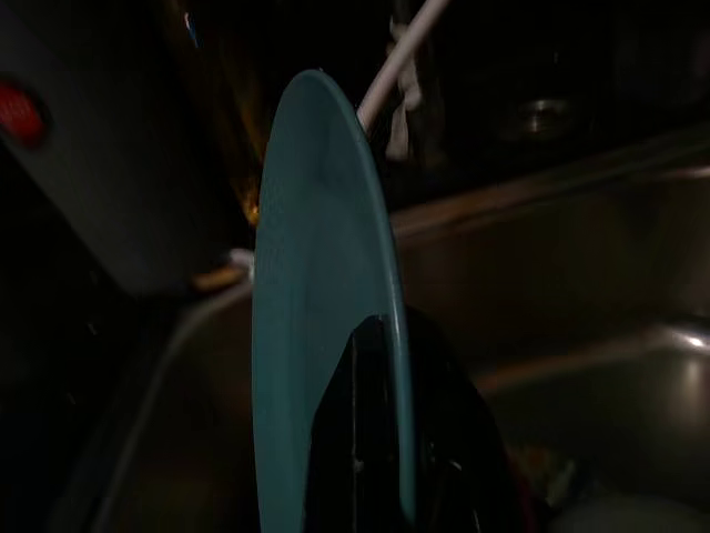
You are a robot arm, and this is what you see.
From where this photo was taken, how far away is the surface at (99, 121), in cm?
Approximately 30.5 cm.
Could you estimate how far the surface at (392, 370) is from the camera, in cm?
That's 7.5 cm.
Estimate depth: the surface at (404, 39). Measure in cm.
Roughly 26.8 cm from the viewpoint.
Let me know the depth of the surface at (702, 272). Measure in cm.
37.2 cm from the camera.
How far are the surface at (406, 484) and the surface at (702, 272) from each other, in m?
I'd say 0.423 m.
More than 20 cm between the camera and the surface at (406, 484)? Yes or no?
no
